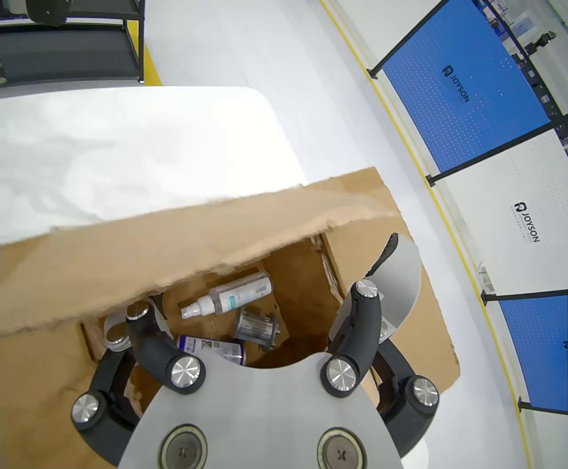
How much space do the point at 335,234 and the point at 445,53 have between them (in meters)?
2.93

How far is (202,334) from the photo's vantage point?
0.32m

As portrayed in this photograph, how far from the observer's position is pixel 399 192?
1967 millimetres

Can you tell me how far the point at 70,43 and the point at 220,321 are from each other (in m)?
1.57

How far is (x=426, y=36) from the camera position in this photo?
1.95 m

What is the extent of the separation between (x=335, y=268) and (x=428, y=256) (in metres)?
2.17

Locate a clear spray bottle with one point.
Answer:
(230, 298)

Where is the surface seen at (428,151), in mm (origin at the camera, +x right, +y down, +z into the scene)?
(1822, -924, 2291)

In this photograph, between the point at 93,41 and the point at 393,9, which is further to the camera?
the point at 393,9

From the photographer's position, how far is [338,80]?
206.7 cm

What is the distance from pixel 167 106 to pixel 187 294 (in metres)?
0.33

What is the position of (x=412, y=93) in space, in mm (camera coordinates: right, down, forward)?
(1625, -1541, 2225)

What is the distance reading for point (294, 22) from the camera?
204.2 cm

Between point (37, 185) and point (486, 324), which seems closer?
point (37, 185)

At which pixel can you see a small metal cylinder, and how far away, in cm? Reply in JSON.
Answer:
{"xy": [257, 328], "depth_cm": 32.4}

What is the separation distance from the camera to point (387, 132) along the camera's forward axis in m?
2.20

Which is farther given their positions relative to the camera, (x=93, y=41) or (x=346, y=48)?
(x=346, y=48)

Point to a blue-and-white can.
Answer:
(212,348)

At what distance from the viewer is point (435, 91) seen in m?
2.06

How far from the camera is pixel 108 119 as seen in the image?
33.3 centimetres
